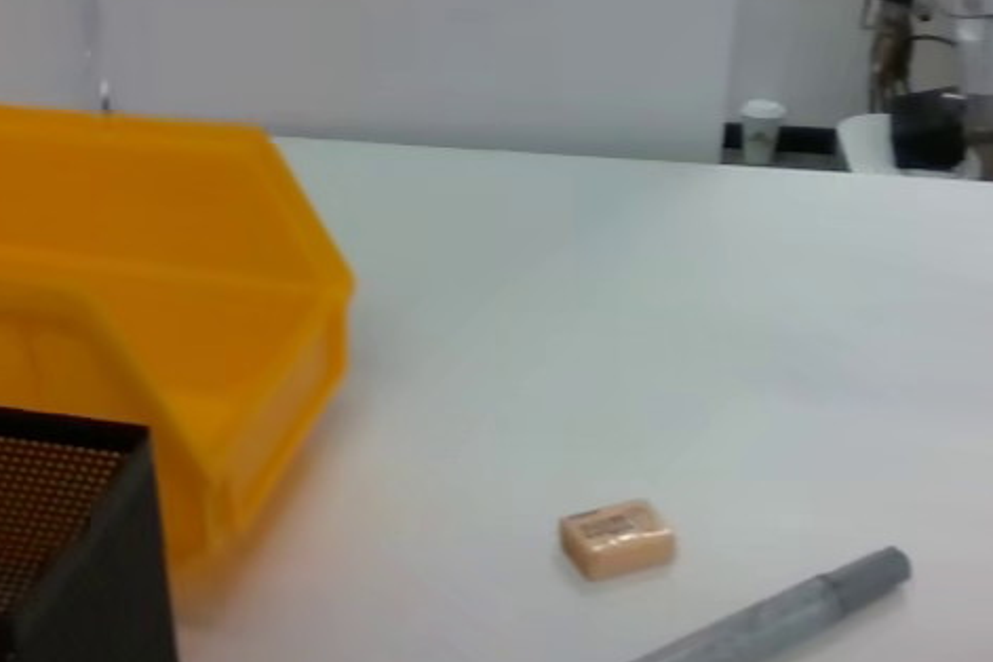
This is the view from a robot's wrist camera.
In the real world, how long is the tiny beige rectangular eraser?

About 1.4 inches

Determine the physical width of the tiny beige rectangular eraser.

About 0.9 inches

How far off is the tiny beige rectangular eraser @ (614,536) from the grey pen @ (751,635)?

About 2.2 inches

